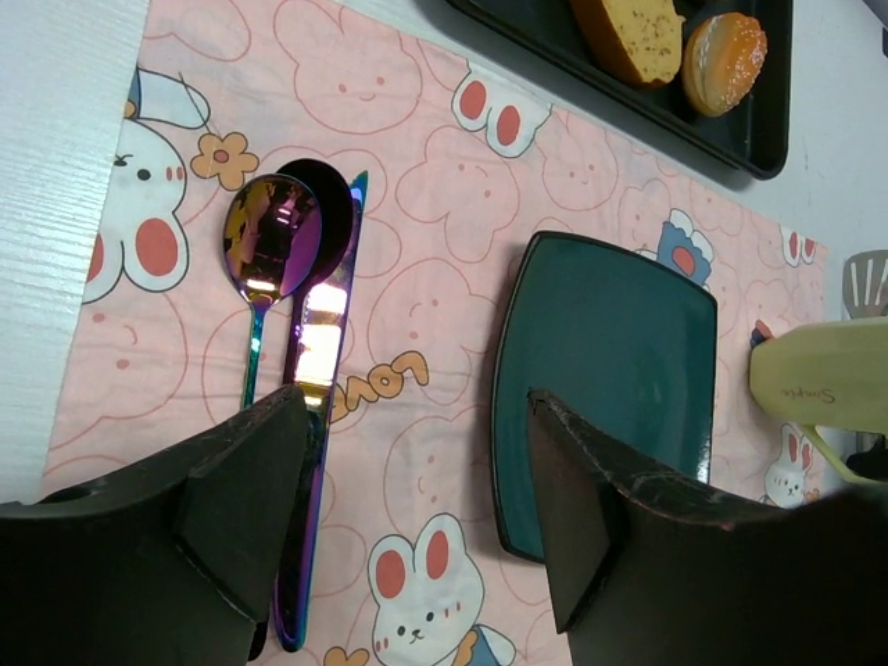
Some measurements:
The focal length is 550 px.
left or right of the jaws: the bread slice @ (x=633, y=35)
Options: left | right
right
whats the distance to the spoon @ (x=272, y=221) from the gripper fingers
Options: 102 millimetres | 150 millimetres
102 millimetres
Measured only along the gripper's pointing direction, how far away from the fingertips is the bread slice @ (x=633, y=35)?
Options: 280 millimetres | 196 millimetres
280 millimetres
